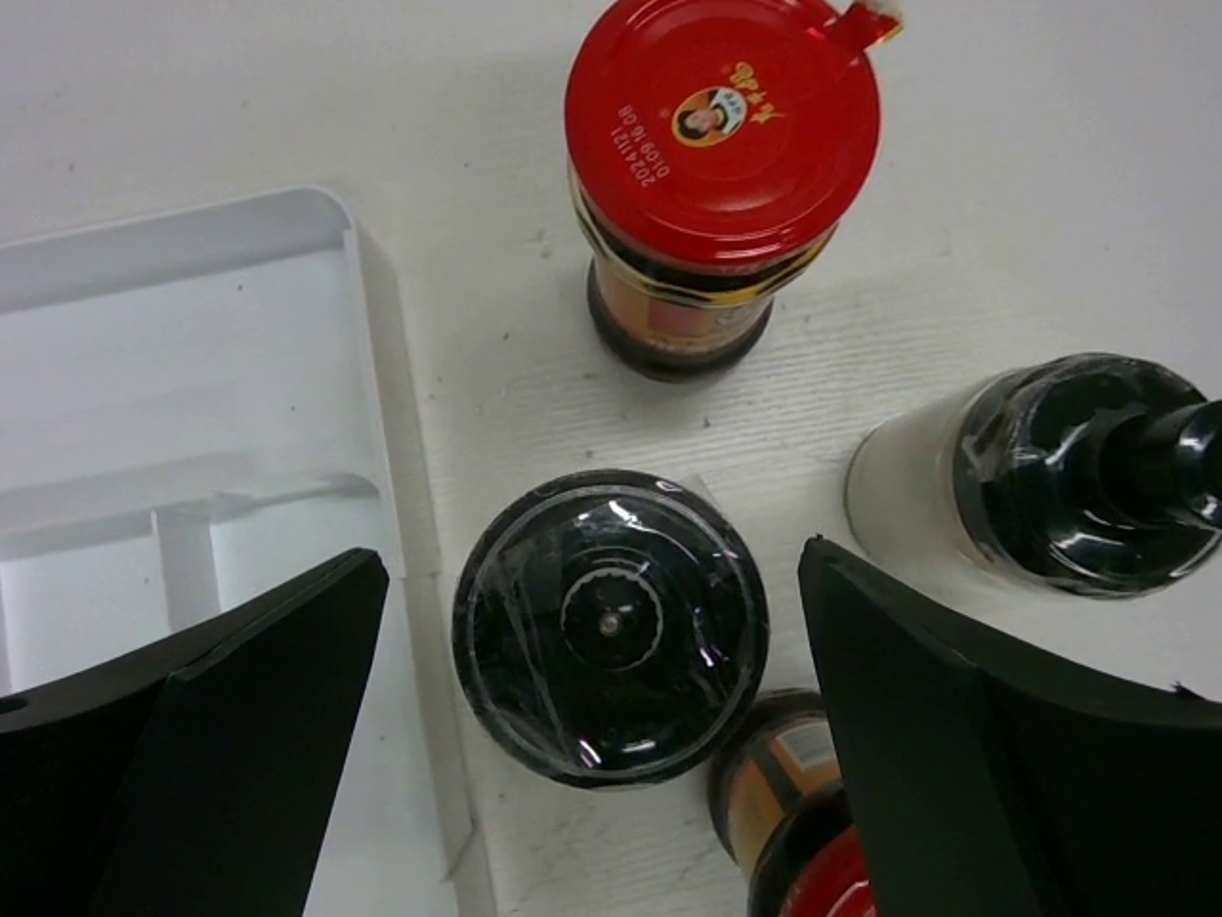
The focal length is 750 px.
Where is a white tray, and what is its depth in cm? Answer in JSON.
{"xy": [191, 363], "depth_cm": 28.5}
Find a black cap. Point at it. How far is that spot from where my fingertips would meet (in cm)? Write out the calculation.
Where the fingertips would meet: at (589, 562), depth ≈ 14.9 cm
Black cap: at (1070, 480), depth ≈ 16.5 cm
Forward = object depth - fingertip depth = 16.5 - 14.9 = 1.6 cm
Right of the fingertips ≈ 10.6 cm
Down from the fingertips ≈ -1.6 cm
Total distance = √(forward² + right² + down²) = √(1.6² + 10.6² + (-1.6)²) = 10.8 cm
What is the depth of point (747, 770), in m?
0.222
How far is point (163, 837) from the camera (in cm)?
7.7
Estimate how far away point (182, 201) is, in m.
0.293
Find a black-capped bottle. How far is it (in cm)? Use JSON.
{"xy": [611, 627], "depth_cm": 14.5}
